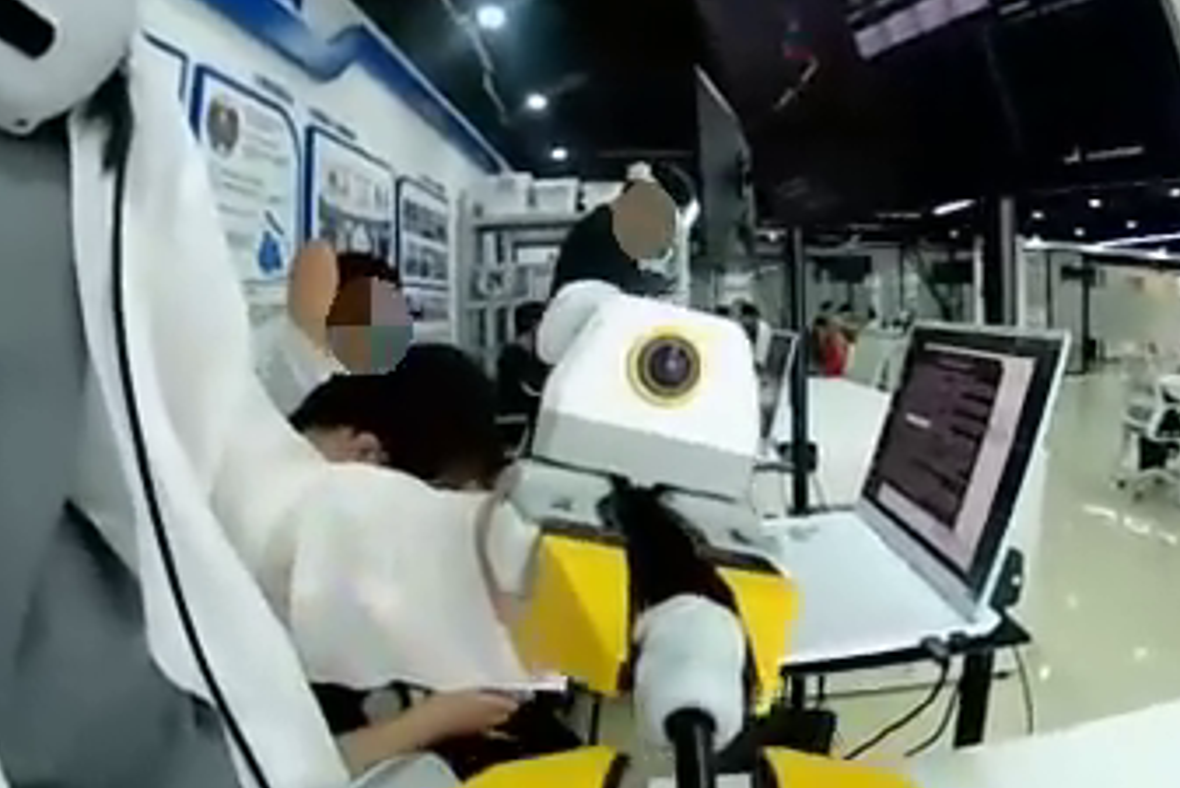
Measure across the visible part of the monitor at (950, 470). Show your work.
Physical span ~ 22.0 cm
Edge pixels: (925, 550), (994, 330)
Span in the image = sqrt((994 - 925)**2 + (550 - 330)**2) = 231 px
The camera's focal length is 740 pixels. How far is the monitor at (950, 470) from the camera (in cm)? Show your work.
Depth = focal length * physical span / span in the image = 740 * 22.0 / 231 = 70.5 cm
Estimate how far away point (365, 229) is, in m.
2.763
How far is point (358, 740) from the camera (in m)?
0.785
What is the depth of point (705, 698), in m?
0.121
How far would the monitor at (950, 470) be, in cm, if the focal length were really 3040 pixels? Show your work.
Depth = focal length * physical span / span in the image = 3040 * 22.0 / 231 = 289.5 cm
